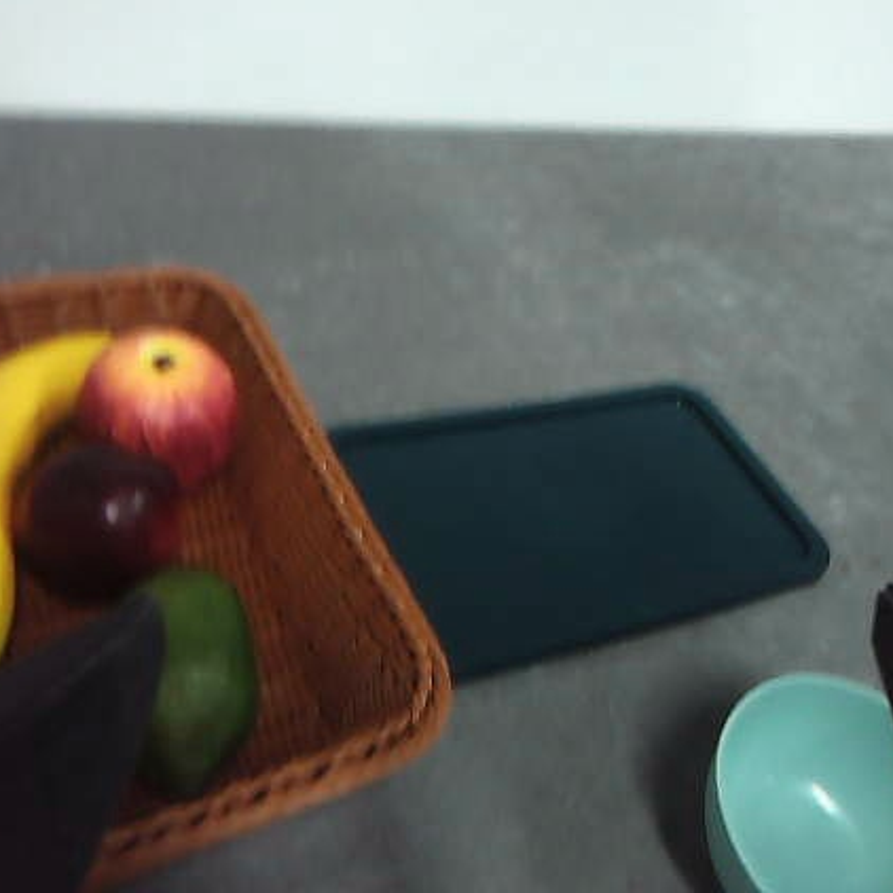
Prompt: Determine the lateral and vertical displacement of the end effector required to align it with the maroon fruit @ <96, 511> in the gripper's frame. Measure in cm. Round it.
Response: left 17 cm, down 11 cm

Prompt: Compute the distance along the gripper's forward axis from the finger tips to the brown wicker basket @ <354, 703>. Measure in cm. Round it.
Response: around 21 cm

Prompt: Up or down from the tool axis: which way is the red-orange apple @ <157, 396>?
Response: down

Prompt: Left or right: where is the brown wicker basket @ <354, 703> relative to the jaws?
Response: left

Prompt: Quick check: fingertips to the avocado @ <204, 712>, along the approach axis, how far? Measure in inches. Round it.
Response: around 7 in

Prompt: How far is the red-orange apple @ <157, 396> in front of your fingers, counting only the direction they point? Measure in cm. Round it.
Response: around 28 cm

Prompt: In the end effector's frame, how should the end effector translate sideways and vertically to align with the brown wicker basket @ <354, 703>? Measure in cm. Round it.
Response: left 7 cm, down 18 cm

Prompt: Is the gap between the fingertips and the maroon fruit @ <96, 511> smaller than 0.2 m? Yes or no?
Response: no

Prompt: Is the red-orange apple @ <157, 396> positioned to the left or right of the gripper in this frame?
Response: left

